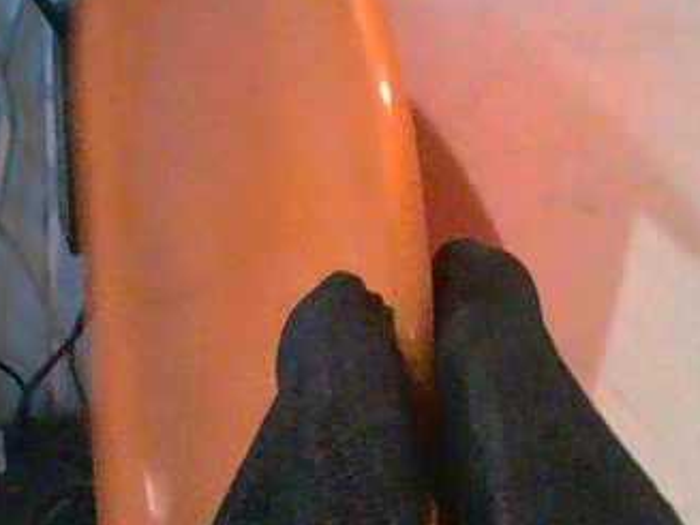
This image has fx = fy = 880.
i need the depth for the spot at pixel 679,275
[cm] Maybe 12.2 centimetres.
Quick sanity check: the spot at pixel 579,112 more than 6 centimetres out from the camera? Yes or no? yes
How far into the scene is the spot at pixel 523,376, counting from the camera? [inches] 2.9 inches from the camera.
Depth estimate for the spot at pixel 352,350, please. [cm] Around 7.9 centimetres.
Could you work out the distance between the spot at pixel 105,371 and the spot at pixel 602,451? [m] I'd say 0.231 metres.
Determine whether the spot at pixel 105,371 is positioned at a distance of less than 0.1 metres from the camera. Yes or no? no
